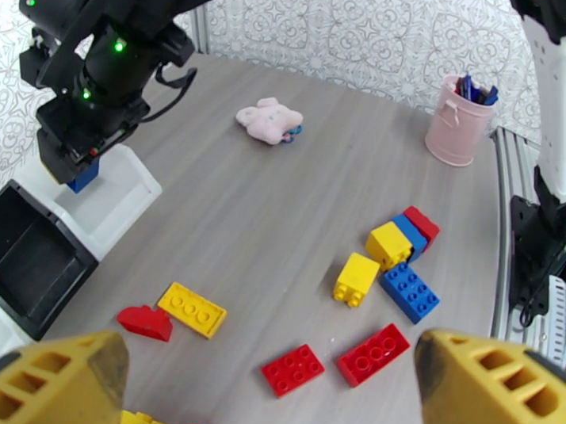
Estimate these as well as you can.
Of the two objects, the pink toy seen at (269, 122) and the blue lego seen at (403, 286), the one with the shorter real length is the blue lego.
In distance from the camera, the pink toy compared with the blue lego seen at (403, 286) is farther.
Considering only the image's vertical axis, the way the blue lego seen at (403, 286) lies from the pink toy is down.
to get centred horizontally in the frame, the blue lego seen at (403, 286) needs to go left.
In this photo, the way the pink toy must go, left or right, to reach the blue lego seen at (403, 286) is right.
